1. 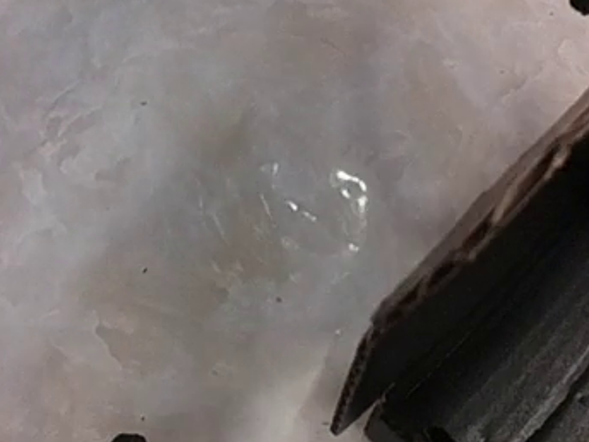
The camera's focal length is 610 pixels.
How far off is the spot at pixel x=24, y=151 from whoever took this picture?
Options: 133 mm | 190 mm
190 mm
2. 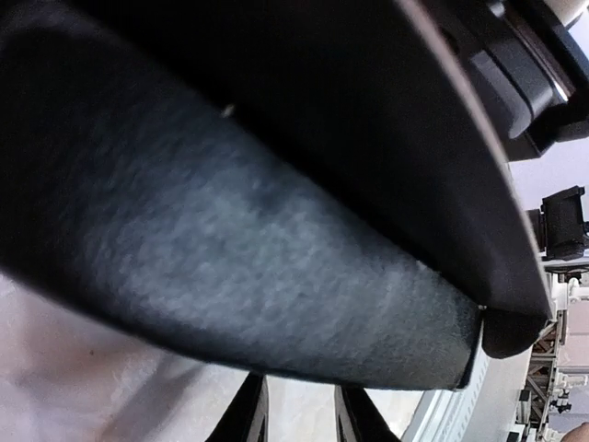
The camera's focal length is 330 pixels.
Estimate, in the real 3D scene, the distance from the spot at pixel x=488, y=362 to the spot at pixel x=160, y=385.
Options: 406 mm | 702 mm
406 mm
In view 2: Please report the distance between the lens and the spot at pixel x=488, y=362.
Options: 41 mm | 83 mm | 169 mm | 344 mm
344 mm
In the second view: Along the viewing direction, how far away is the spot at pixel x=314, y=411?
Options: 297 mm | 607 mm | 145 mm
145 mm
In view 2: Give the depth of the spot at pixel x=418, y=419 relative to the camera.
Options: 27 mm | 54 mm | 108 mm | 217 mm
217 mm
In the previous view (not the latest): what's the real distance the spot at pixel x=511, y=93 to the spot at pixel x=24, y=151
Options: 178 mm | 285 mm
178 mm
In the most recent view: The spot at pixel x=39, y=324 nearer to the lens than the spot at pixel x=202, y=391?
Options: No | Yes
Yes
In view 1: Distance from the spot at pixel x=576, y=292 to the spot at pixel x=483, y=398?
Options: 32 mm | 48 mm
48 mm
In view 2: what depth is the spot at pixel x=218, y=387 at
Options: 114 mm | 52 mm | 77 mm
114 mm
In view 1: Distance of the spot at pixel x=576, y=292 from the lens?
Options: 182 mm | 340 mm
182 mm
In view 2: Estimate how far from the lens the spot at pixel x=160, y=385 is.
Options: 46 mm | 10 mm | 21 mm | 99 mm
99 mm
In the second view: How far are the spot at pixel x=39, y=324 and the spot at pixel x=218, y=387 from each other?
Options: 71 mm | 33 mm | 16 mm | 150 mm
71 mm
